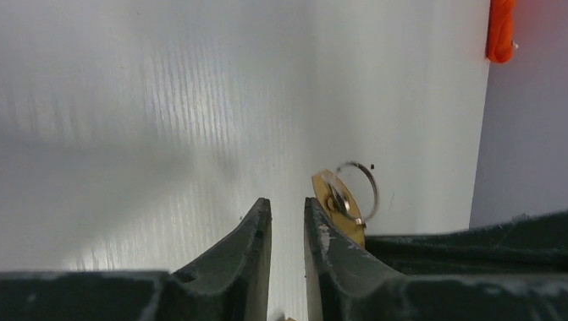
### What's the range from the camera to the point at (238, 122) in inches?
7 inches

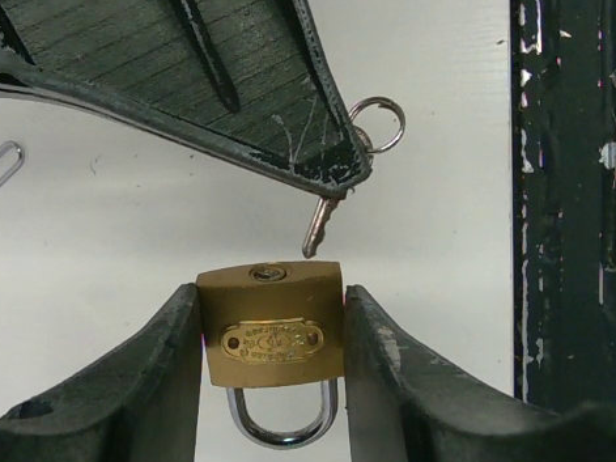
### What's the range from the camera to the point at (610, 352) in inches?
12 inches

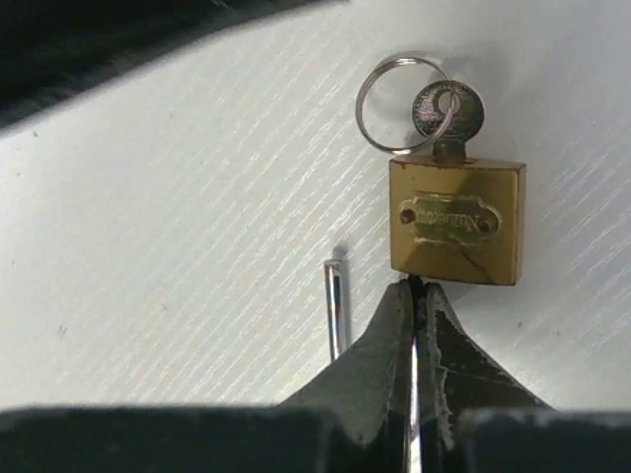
### What's the range from the camera to the point at (487, 130) in inches?
5 inches

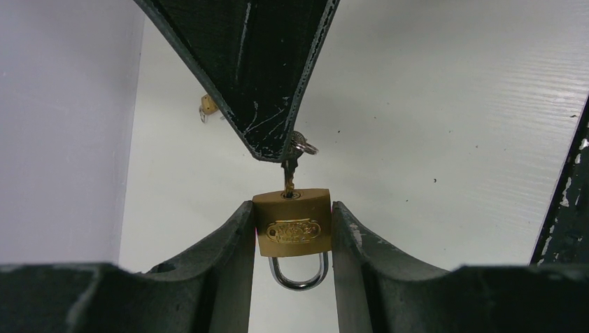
### What's the range from the camera to the point at (497, 208) in inches?
11 inches

